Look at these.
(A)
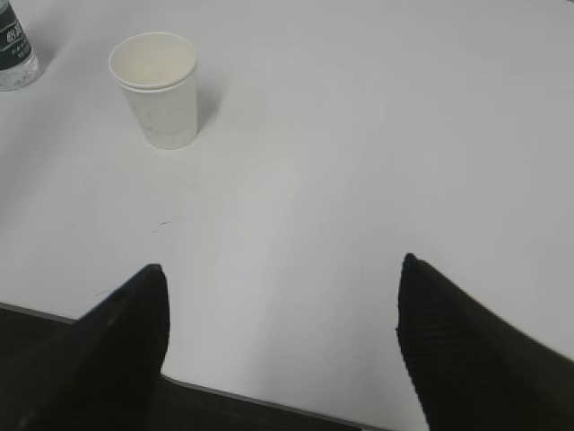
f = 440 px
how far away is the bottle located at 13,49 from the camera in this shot 41.6 cm
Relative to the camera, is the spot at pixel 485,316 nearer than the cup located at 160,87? yes
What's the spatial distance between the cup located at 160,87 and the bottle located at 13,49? 18.2 cm
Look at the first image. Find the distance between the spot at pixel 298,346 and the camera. 32.3 cm
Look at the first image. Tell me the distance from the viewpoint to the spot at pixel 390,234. 38.1 cm
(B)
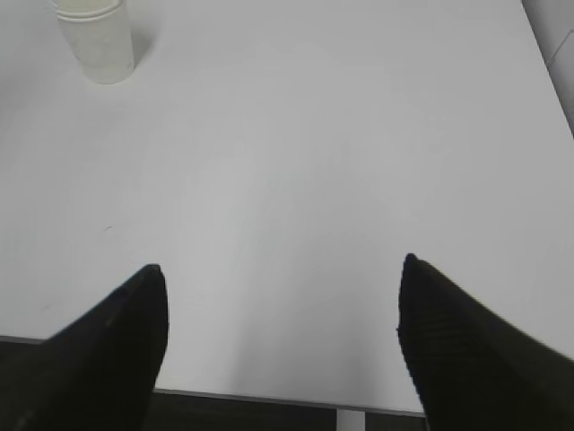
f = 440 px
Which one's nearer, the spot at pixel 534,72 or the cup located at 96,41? the cup located at 96,41
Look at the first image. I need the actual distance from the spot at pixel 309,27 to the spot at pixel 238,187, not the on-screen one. 24.6 cm
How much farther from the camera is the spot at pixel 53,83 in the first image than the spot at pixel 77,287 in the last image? 12.1 cm
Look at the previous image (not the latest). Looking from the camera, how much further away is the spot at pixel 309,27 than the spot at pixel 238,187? 13.3 cm
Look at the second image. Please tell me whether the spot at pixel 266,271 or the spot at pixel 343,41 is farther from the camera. the spot at pixel 343,41
